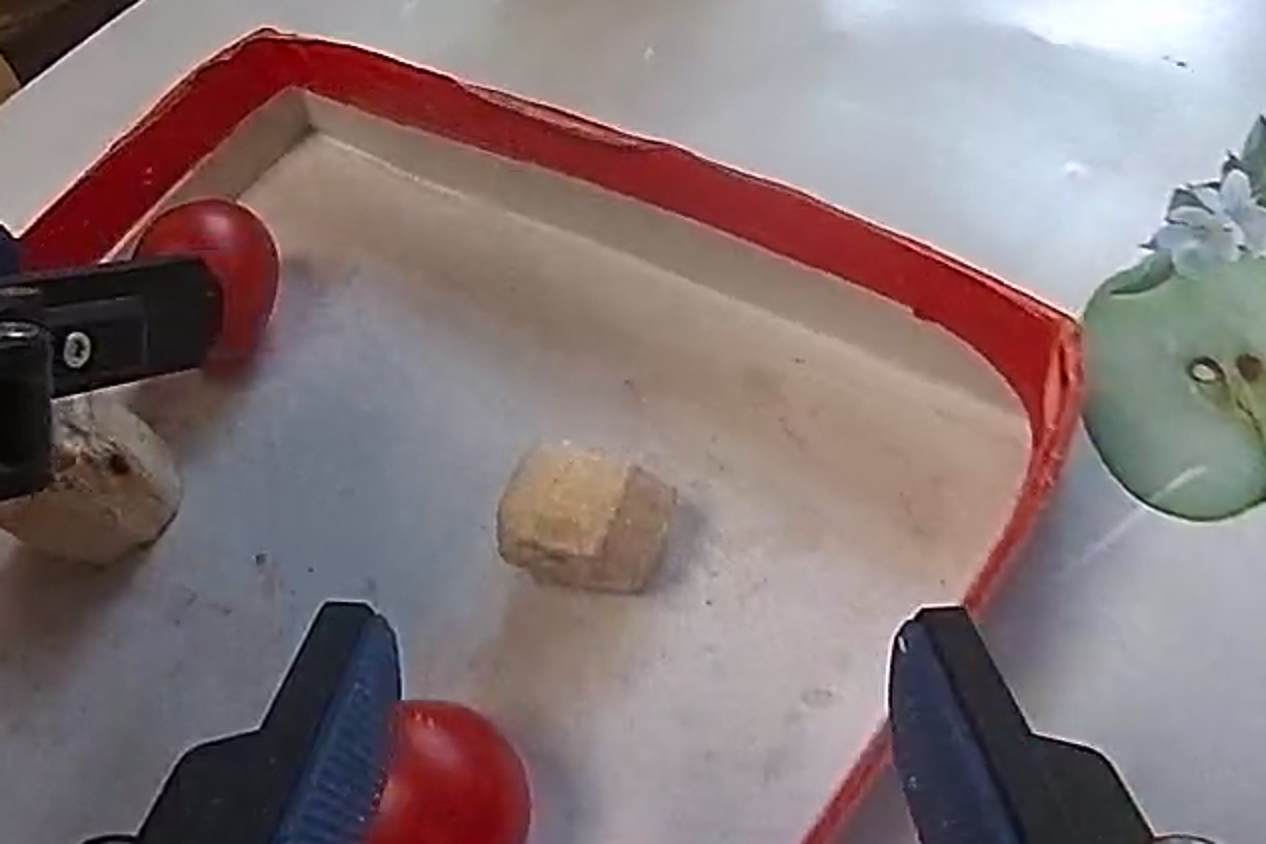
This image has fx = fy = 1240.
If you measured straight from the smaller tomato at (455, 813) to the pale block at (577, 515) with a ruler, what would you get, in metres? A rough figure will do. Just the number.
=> 0.05
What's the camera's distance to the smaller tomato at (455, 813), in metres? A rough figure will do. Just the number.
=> 0.15
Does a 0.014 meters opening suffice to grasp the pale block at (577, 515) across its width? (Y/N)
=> N
